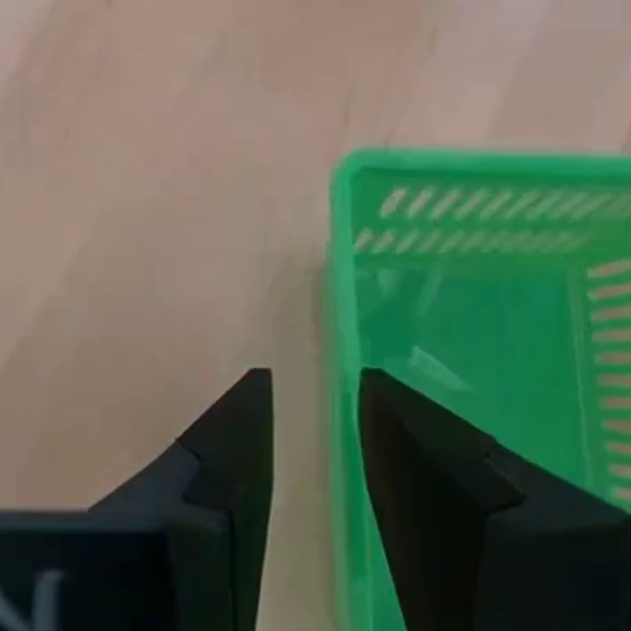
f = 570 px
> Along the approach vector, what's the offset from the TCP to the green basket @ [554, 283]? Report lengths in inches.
The approach-axis offset between the TCP and the green basket @ [554, 283] is 3.3 in.
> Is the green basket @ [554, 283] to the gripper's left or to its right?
To bring the tool in line with the green basket @ [554, 283], nudge it right.
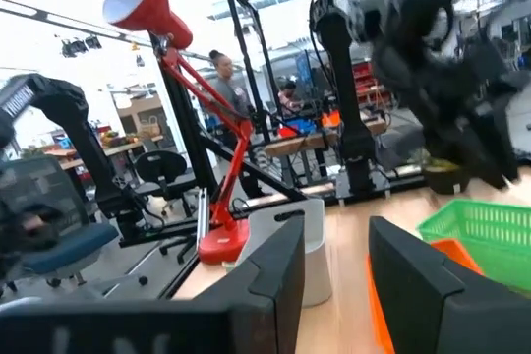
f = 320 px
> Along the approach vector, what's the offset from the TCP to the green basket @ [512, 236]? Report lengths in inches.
The approach-axis offset between the TCP and the green basket @ [512, 236] is 11.4 in.
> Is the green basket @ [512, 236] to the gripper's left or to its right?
To bring the tool in line with the green basket @ [512, 236], nudge it right.
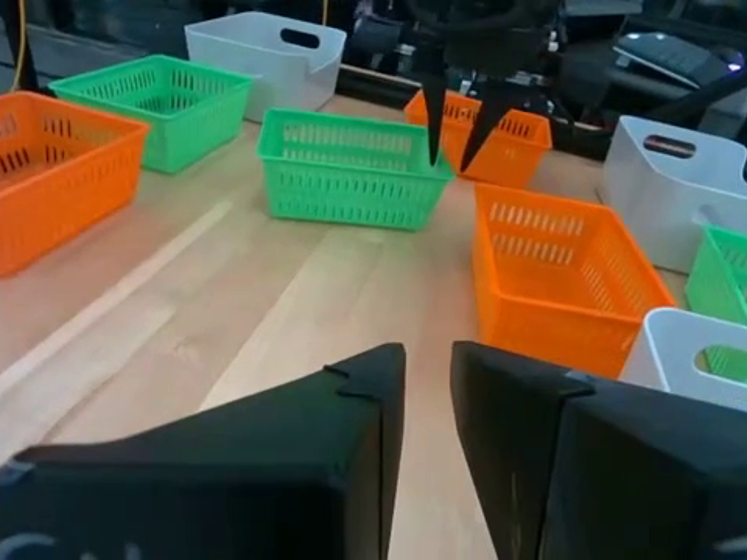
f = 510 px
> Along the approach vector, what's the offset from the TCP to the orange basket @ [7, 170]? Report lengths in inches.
The approach-axis offset between the TCP and the orange basket @ [7, 170] is 11.7 in.
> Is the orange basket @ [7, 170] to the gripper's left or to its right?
To bring the tool in line with the orange basket @ [7, 170], nudge it left.
